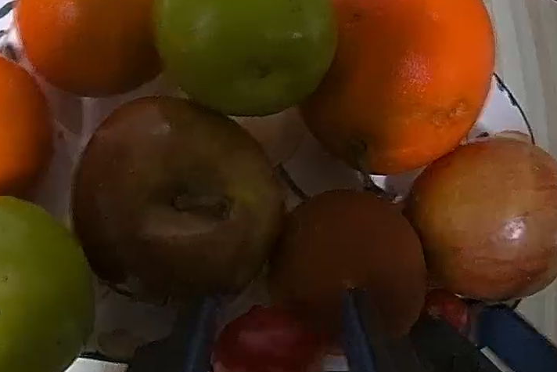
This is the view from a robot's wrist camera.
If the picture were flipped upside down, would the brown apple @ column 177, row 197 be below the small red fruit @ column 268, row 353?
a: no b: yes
b

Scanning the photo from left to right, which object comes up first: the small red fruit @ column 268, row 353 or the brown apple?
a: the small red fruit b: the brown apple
b

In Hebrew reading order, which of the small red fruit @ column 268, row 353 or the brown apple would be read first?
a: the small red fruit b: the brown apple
a

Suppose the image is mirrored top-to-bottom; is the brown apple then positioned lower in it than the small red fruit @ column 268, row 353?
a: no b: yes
b

